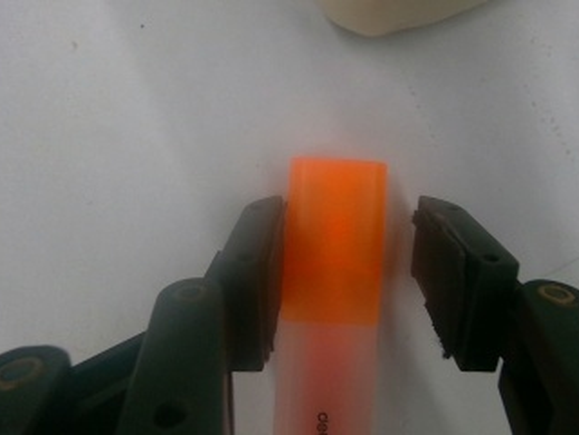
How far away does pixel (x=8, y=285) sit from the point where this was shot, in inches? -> 4.5 inches
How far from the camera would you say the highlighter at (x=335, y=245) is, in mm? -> 94 millimetres
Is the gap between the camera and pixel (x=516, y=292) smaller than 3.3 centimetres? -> no
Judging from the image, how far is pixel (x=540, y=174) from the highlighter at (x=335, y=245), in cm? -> 6.4 centimetres
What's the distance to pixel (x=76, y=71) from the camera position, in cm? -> 11.3 centimetres
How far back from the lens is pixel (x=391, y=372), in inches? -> 4.3 inches
